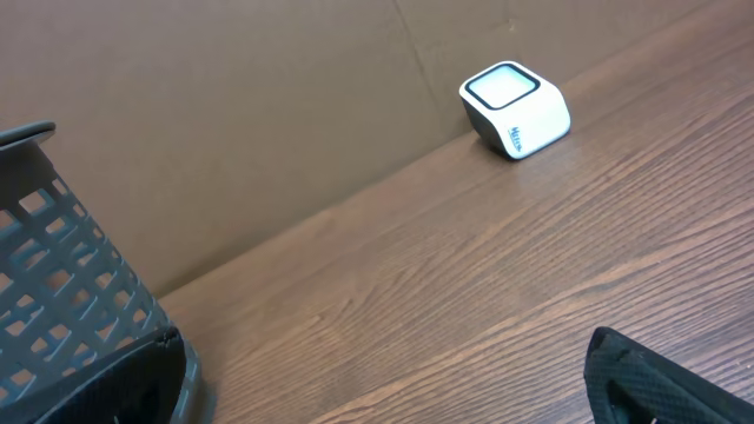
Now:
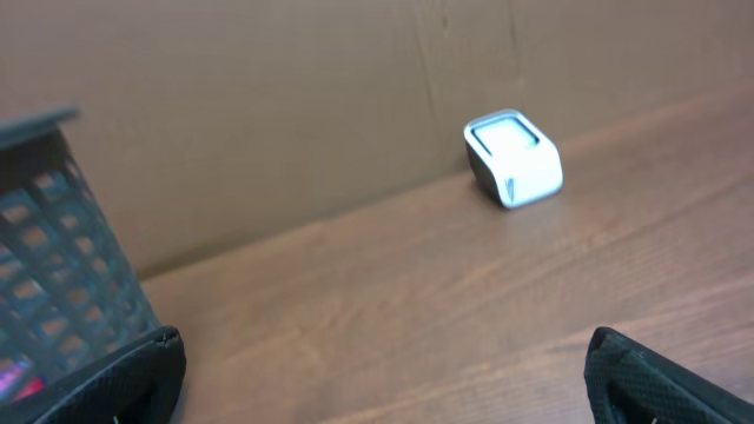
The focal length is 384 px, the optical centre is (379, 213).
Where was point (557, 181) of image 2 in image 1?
[566, 122]
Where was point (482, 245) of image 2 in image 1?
[493, 201]
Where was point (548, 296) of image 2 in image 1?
[568, 239]
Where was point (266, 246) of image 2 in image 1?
[279, 241]
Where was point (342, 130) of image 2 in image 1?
[334, 111]
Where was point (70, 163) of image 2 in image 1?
[55, 181]
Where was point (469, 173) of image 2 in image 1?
[473, 132]
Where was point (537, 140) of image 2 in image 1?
[538, 84]
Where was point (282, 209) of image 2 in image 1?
[289, 202]
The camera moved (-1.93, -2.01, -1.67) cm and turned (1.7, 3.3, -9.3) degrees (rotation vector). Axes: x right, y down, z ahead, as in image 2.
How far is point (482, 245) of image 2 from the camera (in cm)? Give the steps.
In image 1: (493, 201)
Lens distortion: small
Corrected for the turn = (493, 201) rotated by (-1.7, -3.3, 9.3) degrees = (469, 229)
Disparity in y = 229 − 245 = -16 px
Pixels from centre = 229 − 213 = 16 px
Depth = (focal length × move down − pixels from centre × move ahead) / disparity = (384 × (-2.01) − 16 × (-1.67)) / (-16) = (-771.84 − (-26.72)) / (-16) = -745.12 / (-16) = 46.6 cm
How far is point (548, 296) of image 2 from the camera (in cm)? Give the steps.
In image 1: (568, 239)
Lens distortion: small
Corrected for the turn = (568, 239) rotated by (-1.7, -3.3, 9.3) degrees = (535, 277)
Disparity in y = 277 − 296 = -19 px
Pixels from centre = 277 − 213 = 64 px
Depth = (focal length × move down − pixels from centre × move ahead) / disparity = (384 × (-2.01) − 64 × (-1.67)) / (-19) = (-771.84 − (-106.88)) / (-19) = -664.96 / (-19) = 35.0 cm
